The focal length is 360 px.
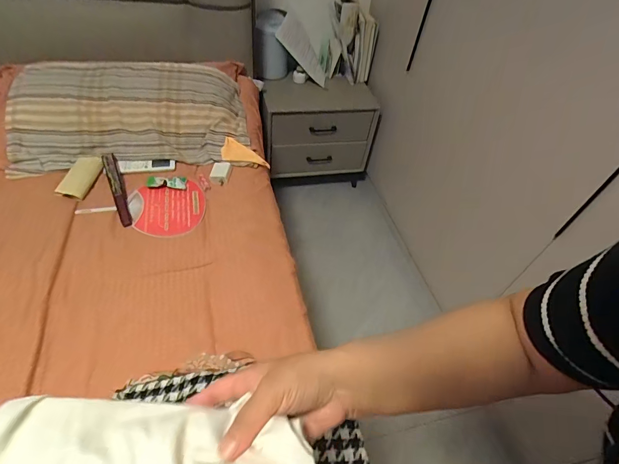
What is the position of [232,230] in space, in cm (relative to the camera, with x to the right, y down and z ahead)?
(-20.9, -0.5, 98.3)

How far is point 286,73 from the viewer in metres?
1.728

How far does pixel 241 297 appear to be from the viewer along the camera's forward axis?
86.1 cm

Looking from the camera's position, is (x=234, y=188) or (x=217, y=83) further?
(x=217, y=83)

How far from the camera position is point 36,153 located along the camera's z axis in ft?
3.535

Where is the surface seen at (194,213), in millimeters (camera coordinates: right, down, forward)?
(-321, -51, 1015)

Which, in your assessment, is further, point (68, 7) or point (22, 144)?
point (68, 7)

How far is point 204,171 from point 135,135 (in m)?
0.247

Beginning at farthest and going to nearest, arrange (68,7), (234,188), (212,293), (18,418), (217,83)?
(68,7), (217,83), (234,188), (212,293), (18,418)

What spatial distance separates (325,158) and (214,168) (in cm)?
76.5

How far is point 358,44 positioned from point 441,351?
161.3 centimetres

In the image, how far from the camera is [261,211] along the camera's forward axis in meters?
1.037

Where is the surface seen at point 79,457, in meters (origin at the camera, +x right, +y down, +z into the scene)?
(-0.154, 0.152, 0.244)

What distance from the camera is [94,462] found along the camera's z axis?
0.244 metres

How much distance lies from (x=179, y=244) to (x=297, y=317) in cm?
36.2

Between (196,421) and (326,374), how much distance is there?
0.361 ft

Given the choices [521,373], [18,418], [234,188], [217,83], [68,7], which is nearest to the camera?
[18,418]

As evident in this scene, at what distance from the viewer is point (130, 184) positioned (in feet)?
3.564

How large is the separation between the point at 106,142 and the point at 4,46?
3.454 ft

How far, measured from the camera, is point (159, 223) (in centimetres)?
96.9

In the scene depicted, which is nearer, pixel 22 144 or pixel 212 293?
pixel 212 293

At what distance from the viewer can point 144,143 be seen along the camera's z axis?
1135 millimetres

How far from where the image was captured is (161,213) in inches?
38.96
